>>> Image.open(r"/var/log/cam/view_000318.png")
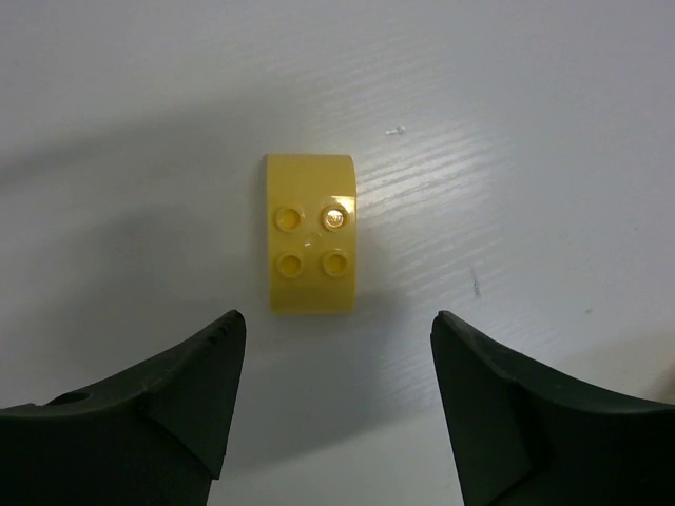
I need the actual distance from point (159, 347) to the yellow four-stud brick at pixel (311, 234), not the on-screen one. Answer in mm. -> 78
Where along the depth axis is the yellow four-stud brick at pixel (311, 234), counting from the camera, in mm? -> 146
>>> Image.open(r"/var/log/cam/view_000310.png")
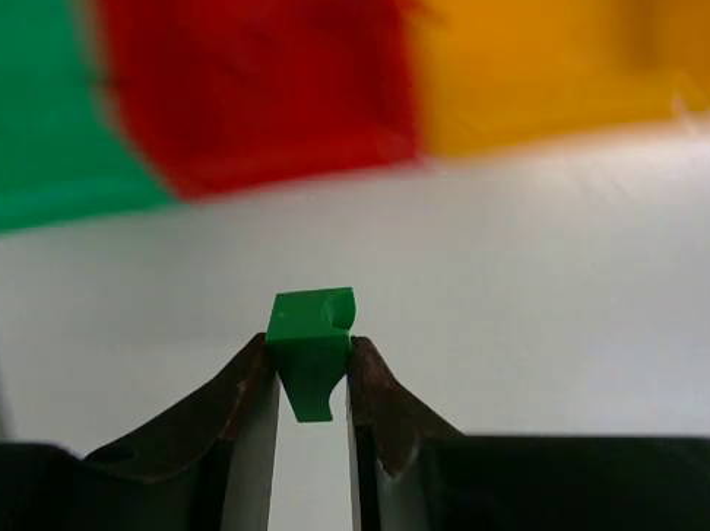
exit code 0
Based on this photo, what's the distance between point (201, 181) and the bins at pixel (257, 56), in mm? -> 72
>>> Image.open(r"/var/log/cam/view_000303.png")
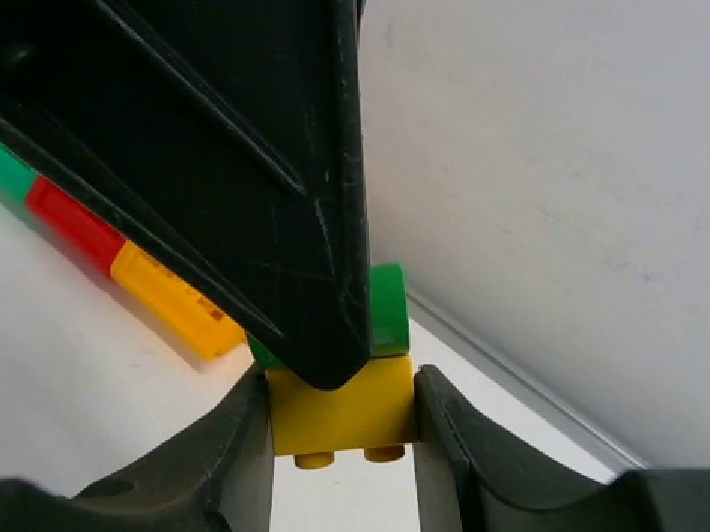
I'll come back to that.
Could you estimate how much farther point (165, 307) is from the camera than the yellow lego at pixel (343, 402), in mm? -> 332
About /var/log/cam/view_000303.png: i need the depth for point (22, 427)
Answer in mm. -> 394
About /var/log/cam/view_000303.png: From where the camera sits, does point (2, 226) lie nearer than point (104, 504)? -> No
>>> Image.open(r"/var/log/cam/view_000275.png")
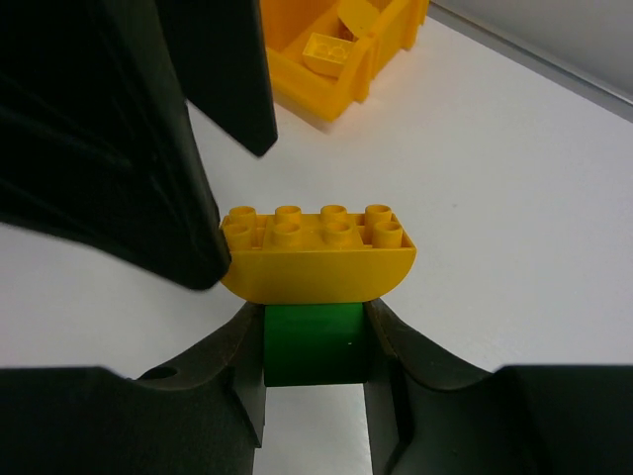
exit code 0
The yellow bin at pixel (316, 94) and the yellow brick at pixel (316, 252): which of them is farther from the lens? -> yellow bin
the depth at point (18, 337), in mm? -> 303
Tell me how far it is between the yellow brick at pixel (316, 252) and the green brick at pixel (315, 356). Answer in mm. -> 32
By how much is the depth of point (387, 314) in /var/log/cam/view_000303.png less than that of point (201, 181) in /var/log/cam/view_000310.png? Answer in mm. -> 138
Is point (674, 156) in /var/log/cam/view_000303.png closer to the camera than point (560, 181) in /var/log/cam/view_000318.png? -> No
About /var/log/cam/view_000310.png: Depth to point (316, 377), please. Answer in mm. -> 135
